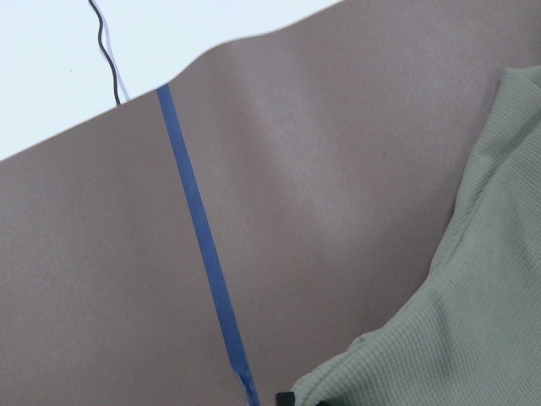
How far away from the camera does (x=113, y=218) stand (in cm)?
25.6

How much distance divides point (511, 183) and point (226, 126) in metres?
0.171

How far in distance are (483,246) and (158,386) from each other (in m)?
0.192

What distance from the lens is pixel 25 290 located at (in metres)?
0.255

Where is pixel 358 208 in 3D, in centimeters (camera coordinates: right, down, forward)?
(5.0, 0.2, 22.5)

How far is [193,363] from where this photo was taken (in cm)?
22.0

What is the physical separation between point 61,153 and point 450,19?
0.908ft

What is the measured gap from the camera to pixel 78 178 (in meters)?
0.271

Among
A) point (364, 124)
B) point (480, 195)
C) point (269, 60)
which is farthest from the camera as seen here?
point (269, 60)

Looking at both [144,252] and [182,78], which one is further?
[182,78]

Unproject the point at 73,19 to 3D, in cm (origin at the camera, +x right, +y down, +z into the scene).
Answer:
(-22.0, -20.7, 43.6)

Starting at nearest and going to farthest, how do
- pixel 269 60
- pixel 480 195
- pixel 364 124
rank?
pixel 480 195 < pixel 364 124 < pixel 269 60

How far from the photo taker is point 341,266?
21.8 centimetres

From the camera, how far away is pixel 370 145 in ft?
0.771

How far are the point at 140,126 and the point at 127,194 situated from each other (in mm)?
50

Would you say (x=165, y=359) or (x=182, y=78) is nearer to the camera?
(x=165, y=359)

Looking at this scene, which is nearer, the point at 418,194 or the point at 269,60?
the point at 418,194

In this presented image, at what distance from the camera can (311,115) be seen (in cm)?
24.9

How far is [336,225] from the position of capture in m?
0.225

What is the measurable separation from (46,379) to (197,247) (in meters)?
0.121

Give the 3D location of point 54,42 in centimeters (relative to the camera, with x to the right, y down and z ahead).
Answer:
(-23.6, -17.8, 42.7)

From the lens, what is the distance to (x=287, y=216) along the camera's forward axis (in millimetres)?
233

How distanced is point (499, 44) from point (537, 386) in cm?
19.2
